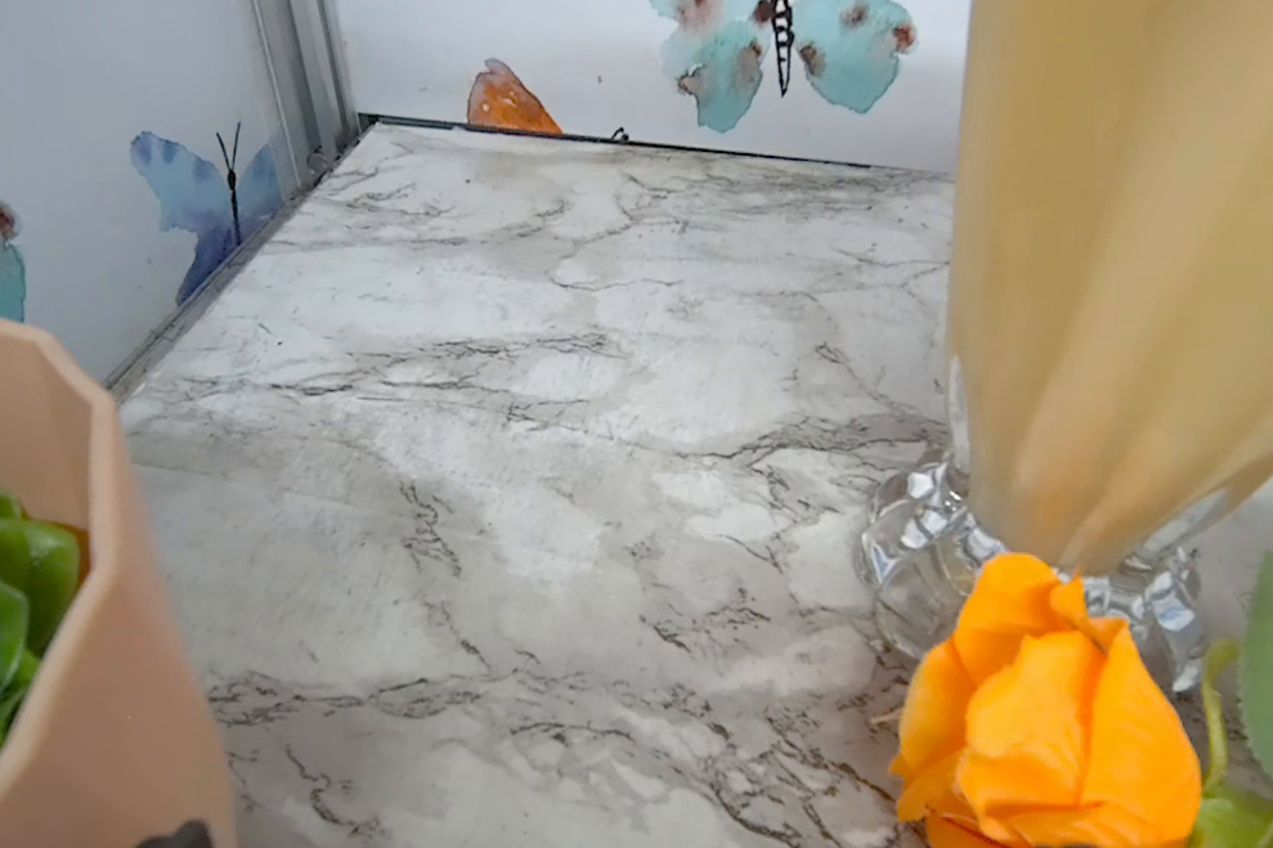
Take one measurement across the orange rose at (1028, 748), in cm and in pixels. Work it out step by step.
Physical size ≈ 5.8 cm
Edges: (902, 820), (1151, 679)
Apparent size = √((1151 - 902)² + (820 - 679)²) = 286 px
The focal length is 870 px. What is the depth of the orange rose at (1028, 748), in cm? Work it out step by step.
Distance = focal length · physical size / apparent size = 870 · 5.8 / 286 = 17.6 cm
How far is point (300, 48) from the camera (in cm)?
48.9
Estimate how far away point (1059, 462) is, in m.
0.186
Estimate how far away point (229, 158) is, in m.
0.469
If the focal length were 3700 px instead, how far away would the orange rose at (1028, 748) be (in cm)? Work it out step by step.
Distance = focal length · physical size / apparent size = 3700 · 5.8 / 286 = 75.0 cm
